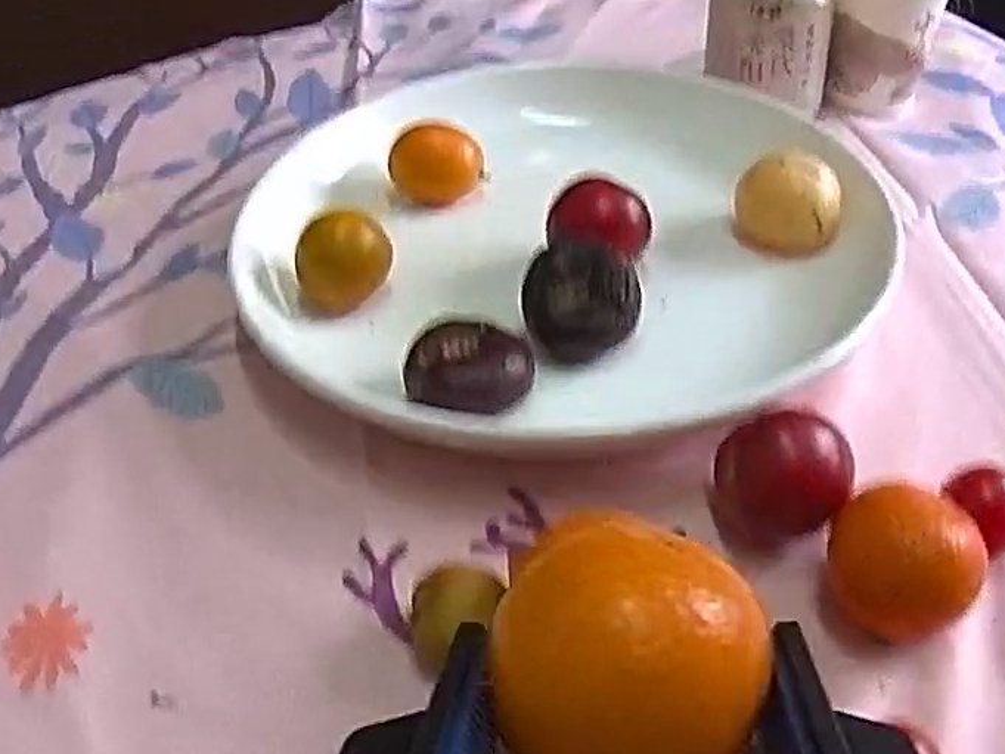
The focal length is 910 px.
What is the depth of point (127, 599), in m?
0.241
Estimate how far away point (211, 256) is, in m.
0.366
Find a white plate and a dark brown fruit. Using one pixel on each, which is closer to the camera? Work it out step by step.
White plate: at (731, 331), depth ≈ 32.7 cm
Dark brown fruit: at (461, 365), depth ≈ 27.6 cm
Comparison: 27.6 < 32.7
Closer: dark brown fruit
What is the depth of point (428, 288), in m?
0.340
